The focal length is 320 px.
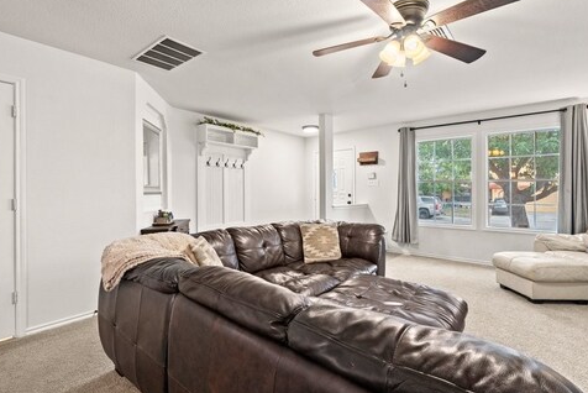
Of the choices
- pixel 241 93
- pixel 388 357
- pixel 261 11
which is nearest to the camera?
pixel 388 357

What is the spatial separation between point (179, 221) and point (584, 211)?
506 centimetres

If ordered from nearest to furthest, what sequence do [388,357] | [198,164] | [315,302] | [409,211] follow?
1. [388,357]
2. [315,302]
3. [198,164]
4. [409,211]

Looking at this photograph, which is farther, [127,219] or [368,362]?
[127,219]

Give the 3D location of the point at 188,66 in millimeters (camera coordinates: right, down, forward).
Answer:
(-1013, -1243, 2911)

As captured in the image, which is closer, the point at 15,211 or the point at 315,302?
the point at 315,302

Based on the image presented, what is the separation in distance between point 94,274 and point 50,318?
45 cm

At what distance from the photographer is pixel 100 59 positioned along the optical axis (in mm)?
2748

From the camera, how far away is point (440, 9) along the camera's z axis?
6.80 ft

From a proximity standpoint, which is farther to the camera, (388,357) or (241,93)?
(241,93)

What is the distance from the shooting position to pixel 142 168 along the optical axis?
334 centimetres

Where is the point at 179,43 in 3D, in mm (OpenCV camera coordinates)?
(-929, -1233, 2460)

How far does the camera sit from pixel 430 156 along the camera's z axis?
220 inches

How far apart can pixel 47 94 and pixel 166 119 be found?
1664mm

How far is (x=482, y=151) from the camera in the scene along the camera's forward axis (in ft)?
16.6

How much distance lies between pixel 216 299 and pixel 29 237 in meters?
2.28

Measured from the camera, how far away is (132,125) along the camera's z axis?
3.04 meters

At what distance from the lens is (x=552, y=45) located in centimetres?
267

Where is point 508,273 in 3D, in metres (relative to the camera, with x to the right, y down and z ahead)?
(2.41, 0.87, 3.75)

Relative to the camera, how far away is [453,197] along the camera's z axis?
5377 millimetres

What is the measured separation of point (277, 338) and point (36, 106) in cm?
281

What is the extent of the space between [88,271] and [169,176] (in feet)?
5.68

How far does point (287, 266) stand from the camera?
10.2 feet
